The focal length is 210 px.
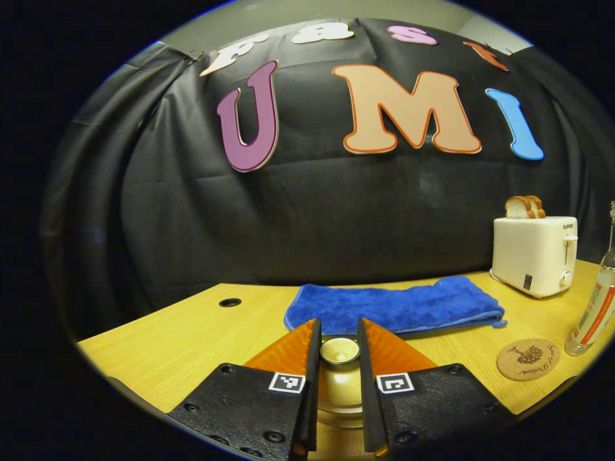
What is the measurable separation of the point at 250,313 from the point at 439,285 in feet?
1.187

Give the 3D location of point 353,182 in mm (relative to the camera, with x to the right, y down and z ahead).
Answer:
(96, -116, 416)

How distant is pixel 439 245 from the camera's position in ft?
1.274

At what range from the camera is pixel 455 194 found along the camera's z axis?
355 mm

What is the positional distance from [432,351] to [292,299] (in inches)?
12.29

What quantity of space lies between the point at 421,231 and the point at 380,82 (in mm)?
413

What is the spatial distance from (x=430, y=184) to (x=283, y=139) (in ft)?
1.159

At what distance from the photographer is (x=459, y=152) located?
13.04 inches

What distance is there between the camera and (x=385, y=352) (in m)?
0.088

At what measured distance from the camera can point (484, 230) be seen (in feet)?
1.128

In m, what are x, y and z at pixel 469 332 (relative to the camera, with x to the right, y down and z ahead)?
(0.209, 0.157, 0.175)

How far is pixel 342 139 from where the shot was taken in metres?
0.401

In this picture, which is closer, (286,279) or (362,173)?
(362,173)

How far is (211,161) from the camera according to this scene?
0.529 metres

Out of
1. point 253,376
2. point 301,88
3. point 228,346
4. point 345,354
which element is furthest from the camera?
point 301,88

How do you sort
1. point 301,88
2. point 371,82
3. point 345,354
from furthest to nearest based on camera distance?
point 301,88, point 371,82, point 345,354

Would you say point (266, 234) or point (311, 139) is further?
point (266, 234)

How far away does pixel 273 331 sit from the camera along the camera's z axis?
287 millimetres

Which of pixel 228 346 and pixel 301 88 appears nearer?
pixel 228 346

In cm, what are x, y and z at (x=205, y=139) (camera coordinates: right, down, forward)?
(-32.9, -31.6, 52.2)

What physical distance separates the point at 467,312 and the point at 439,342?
5.8 cm

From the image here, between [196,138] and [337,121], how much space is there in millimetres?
444

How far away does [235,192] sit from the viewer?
1.709ft
